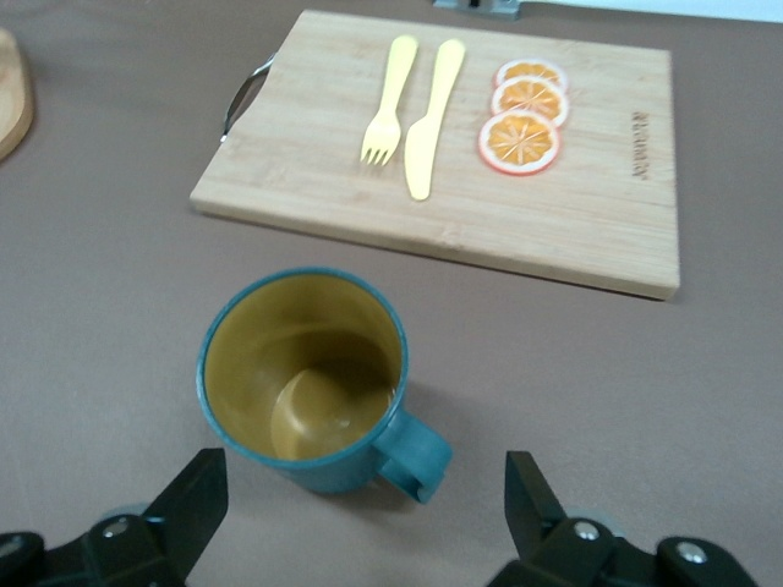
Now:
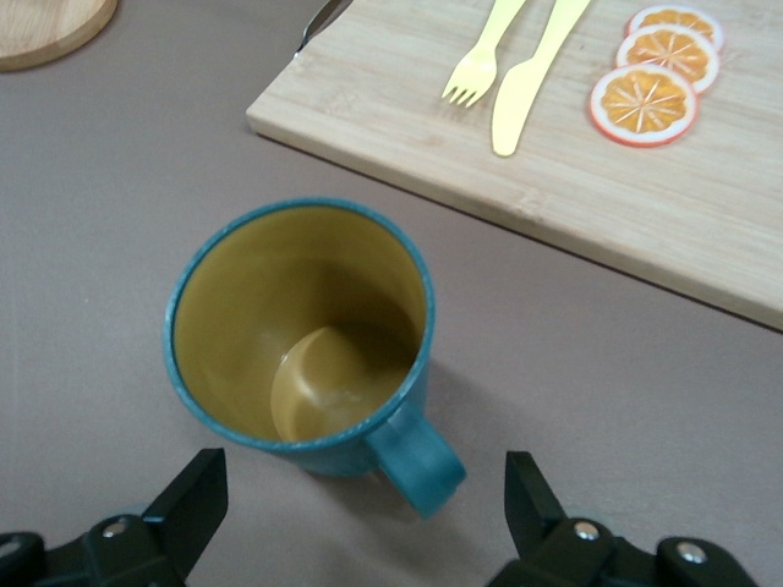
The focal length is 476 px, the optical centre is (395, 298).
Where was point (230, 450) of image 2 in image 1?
[246, 493]
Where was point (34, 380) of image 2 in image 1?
[41, 478]
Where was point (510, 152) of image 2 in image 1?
[426, 196]
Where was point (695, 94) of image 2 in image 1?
[556, 128]
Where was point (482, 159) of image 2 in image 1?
[404, 205]
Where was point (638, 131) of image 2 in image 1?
[520, 163]
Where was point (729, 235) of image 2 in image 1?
[603, 233]
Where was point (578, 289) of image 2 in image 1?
[501, 296]
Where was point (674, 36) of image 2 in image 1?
[531, 84]
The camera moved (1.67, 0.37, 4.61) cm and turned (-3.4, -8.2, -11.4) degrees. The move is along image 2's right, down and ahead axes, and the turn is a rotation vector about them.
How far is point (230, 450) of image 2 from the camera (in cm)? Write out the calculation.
Match in image 1: (246, 493)
Lens distortion: small
Corrected for the turn = (246, 493) rotated by (3.4, 8.2, 11.4) degrees = (289, 430)
Parallax in x = 289 − 230 = 59 px
Pixels from centre = 289 − 395 = -106 px
Depth = (focal length × move right − pixels from centre × move ahead) ÷ parallax = (476 × 1.67 − (-106) × 4.61) ÷ 59 = (794.92 − (-488.66)) ÷ 59 = 1283.58 ÷ 59 = 21.8 cm
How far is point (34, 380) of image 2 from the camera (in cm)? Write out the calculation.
Match in image 1: (41, 478)
Lens distortion: small
Corrected for the turn = (41, 478) rotated by (3.4, 8.2, 11.4) degrees = (119, 373)
Parallax in x = 119 − 34 = 85 px
Pixels from centre = 119 − 395 = -276 px
Depth = (focal length × move right − pixels from centre × move ahead) ÷ parallax = (476 × 1.67 − (-276) × 4.61) ÷ 85 = (794.92 − (-1272.36)) ÷ 85 = 2067.28 ÷ 85 = 24.3 cm
